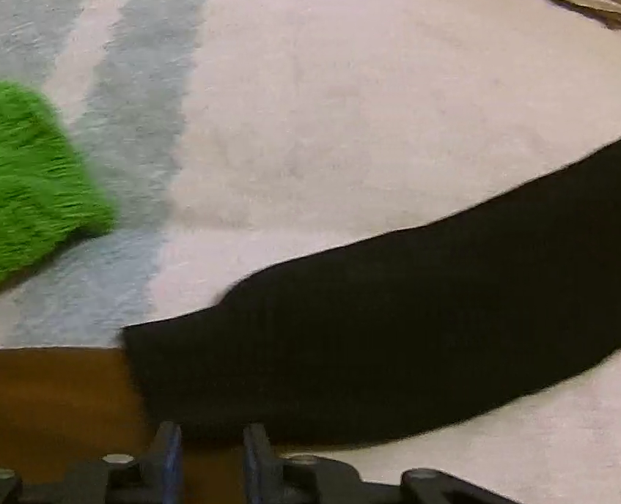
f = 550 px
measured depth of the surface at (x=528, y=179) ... 34.8 centimetres
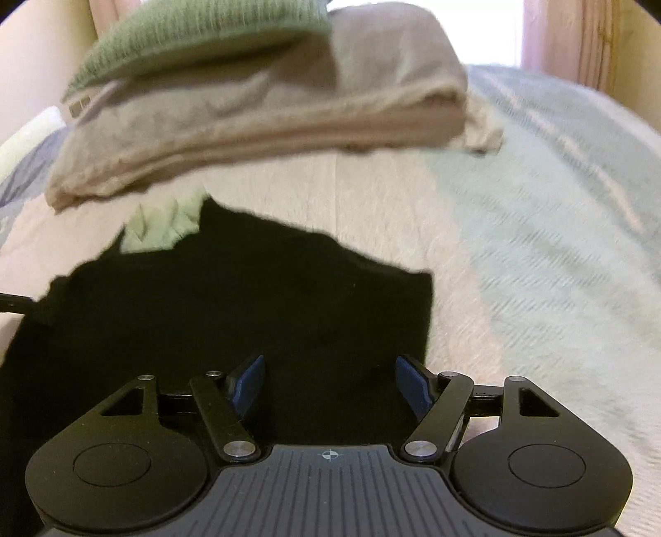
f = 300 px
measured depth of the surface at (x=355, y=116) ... 30.3 centimetres
